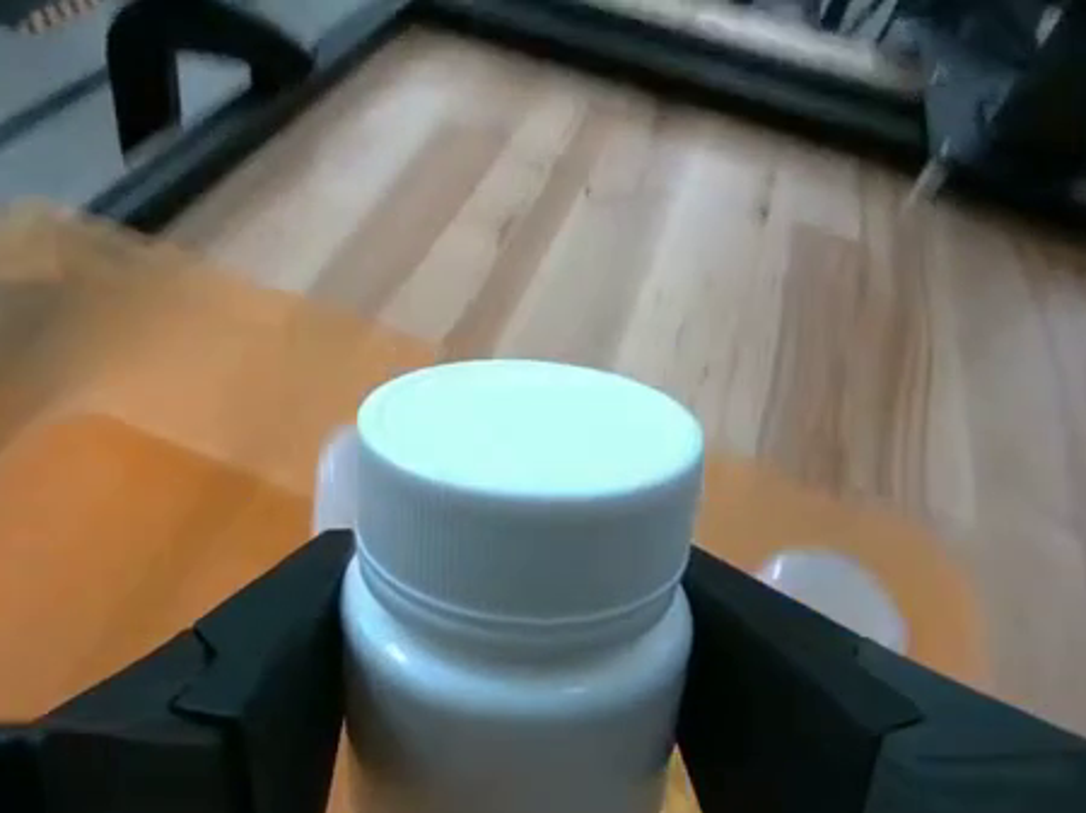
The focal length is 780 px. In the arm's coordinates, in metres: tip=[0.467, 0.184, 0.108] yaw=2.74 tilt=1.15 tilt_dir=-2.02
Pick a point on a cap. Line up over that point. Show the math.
Cap: at (508, 507)
Spot straight below the gripper: (512, 576)
Offset right in the picture: about -0.007 m
Offset up in the picture: about -0.017 m, after correcting for the viewing angle (in raw pixels, the point is above the landing spot)
Picture right, in the arm's axes = (cos(yaw), sin(yaw)) = (cos(2.74), sin(2.74)) = (-0.920, 0.391)
Picture up, in the arm's axes = (-sin(yaw), cos(yaw)) = (-0.391, -0.920)
Move = offset right * picture right + offset up * picture up = -0.007 * (-0.920, 0.391) + (-0.017) * (-0.391, -0.920) = (0.013, 0.013) m
Target = tip + move = (0.467, 0.184) + (0.013, 0.013) = (0.480, 0.197) m
Distance to move = sqrt(0.013^2 + 0.013^2) = 0.018 m
Lined up to begin with (within 0.02 m)? 0.018 < 0.02, so yes
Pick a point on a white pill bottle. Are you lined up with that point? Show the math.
White pill bottle: at (522, 556)
Spot straight below the gripper: (512, 576)
Offset right in the picture: about -0.005 m
Offset up in the picture: about -0.019 m, after correcting for the viewing angle (in raw pixels, the point is above the landing spot)
Picture right, in the arm's axes = (cos(yaw), sin(yaw)) = (cos(2.74), sin(2.74)) = (-0.920, 0.391)
Picture up, in the arm's axes = (-sin(yaw), cos(yaw)) = (-0.391, -0.920)
Move = offset right * picture right + offset up * picture up = -0.005 * (-0.920, 0.391) + (-0.019) * (-0.391, -0.920) = (0.012, 0.016) m
Target = tip + move = (0.467, 0.184) + (0.012, 0.016) = (0.479, 0.200) m
Distance to move = sqrt(0.012^2 + 0.016^2) = 0.02000 m
Lined up (within 0.02 m)? 0.02000 >= 0.02, so no
